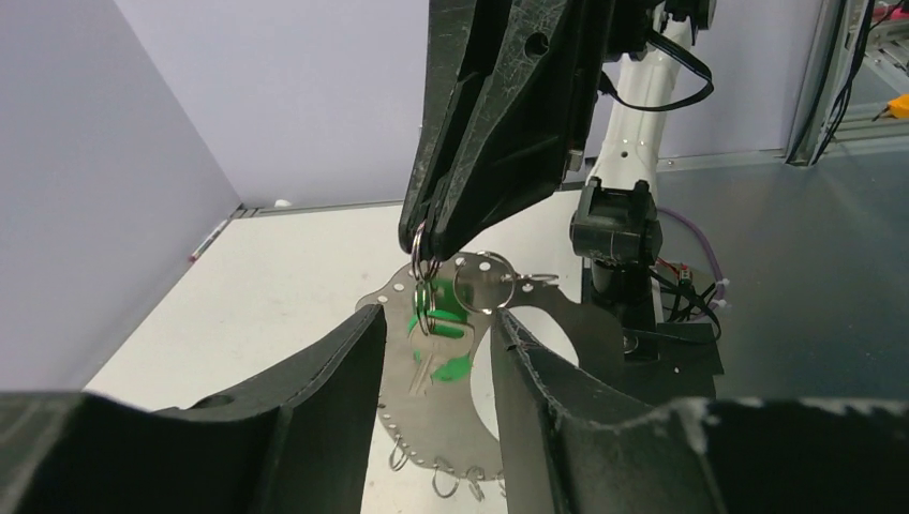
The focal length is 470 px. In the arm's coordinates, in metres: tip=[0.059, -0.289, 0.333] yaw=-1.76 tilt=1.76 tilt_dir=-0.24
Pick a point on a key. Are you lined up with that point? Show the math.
Key: at (436, 347)
Where the gripper would land if lowered vertically: (450, 355)
Error right in the image ≈ -0.005 m
Error up in the image ≈ 0.004 m
Image right, in the arm's axes = (cos(yaw), sin(yaw)) = (cos(-1.76), sin(-1.76)) = (-0.188, -0.982)
Image up, in the arm's axes = (-sin(yaw), cos(yaw)) = (0.982, -0.188)
Move = error right × image right + error up × image up = -0.005 × (-0.188, -0.982) + 0.004 × (0.982, -0.188) = (0.005, 0.004) m
New position = tip + move = (0.059, -0.289) + (0.005, 0.004) = (0.064, -0.285) m
Distance to move = √(0.005² + 0.004²) = 0.006 m
Lined up (within 0.02 m)? 0.006 < 0.02, so yes
